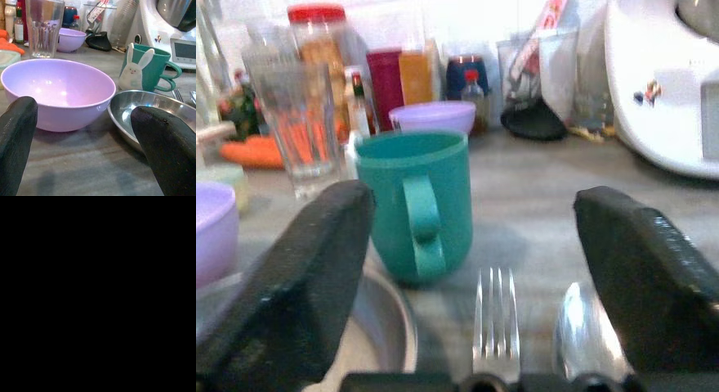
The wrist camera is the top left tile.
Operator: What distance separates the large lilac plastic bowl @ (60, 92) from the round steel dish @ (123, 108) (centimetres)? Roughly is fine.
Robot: About 10 cm
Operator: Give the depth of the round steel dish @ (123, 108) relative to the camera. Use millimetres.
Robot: About 254 mm
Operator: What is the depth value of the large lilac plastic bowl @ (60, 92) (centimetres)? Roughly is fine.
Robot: About 26 cm
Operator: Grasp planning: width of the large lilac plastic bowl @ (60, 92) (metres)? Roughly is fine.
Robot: About 0.12 m
